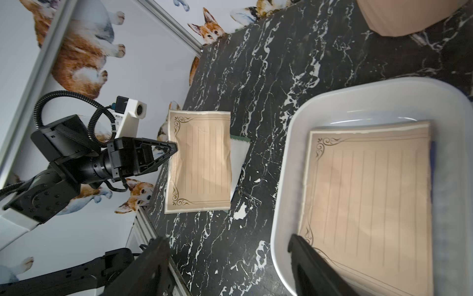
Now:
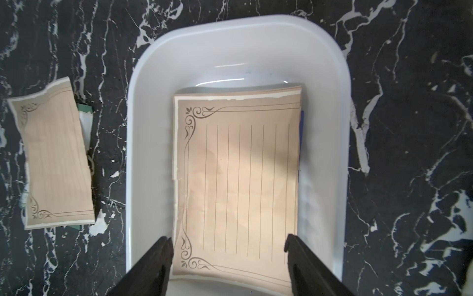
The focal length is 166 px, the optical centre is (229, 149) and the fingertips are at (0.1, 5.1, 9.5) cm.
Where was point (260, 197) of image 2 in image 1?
[384, 209]
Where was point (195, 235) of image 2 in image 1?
[317, 229]
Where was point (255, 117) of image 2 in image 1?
[379, 145]
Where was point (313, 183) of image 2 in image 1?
[451, 204]
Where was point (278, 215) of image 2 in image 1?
[406, 228]
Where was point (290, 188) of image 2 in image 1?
[420, 204]
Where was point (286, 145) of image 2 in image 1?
[413, 167]
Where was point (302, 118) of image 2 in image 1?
[433, 146]
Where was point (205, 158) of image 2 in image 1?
[330, 173]
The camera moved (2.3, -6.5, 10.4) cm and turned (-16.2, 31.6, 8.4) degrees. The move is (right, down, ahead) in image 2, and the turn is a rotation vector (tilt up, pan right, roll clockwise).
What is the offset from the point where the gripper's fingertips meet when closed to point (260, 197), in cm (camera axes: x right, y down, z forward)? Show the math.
Match in image 1: (384, 209)
Lens distortion: small
Without the rotation = (384, 209) rotated by (16.2, -31.6, -8.4) degrees = (262, 139)
Shift in y = 139 - 197 = -58 px
Pixels from centre = 139 - 149 = -10 px
Depth = (focal length * move down - pixels from centre * move ahead) / shift = (166 * (-6.5) - (-10) * 10.4) / (-58) = (-1079 - (-104)) / (-58) = -975 / (-58) = 16.8 cm
Right of the camera ≈ 3.1 cm
Down from the camera ≈ 4.5 cm
Offset = (right, down, depth) - fingertips = (3.1, 4.5, 16.8) - (0.1, 5.1, 9.5) = (3.0, -0.6, 7.3) cm
If I closed now, would that point be between the fingertips? no
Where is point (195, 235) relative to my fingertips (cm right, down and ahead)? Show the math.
Match in image 1: (317, 229)
Lens distortion: small
Without the rotation = (317, 229) rotated by (16.2, -31.6, -8.4) degrees = (221, 165)
Shift in y = 165 - 235 = -70 px
Pixels from centre = 165 - 149 = 16 px
Depth = (focal length * move down - pixels from centre * move ahead) / shift = (166 * (-6.5) - 16 * 10.4) / (-70) = (-1079 - 166.4) / (-70) = -1245.4 / (-70) = 17.8 cm
Right of the camera ≈ -3.6 cm
Down from the camera ≈ 8.6 cm
Offset = (right, down, depth) - fingertips = (-3.6, 8.6, 17.8) - (0.1, 5.1, 9.5) = (-3.7, 3.5, 8.3) cm
If I closed now, would that point be between the fingertips? no
